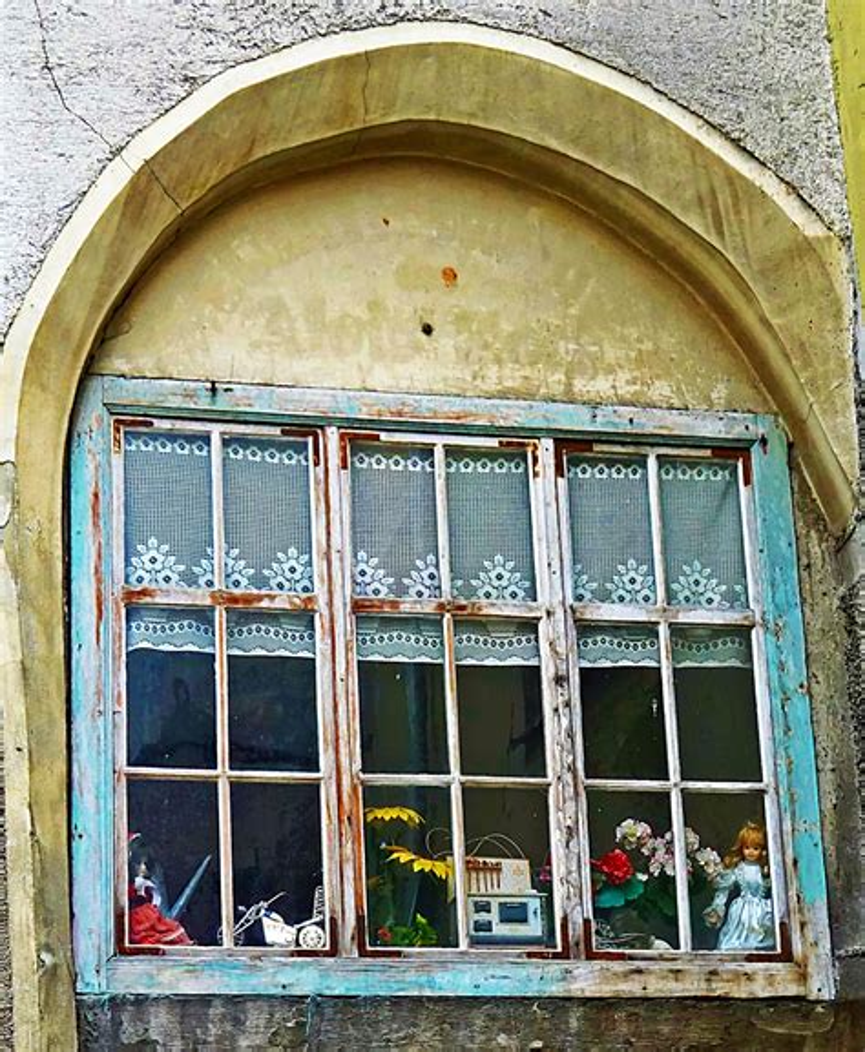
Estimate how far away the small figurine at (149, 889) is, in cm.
715.2
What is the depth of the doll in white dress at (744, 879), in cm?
761.3
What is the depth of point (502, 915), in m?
7.406
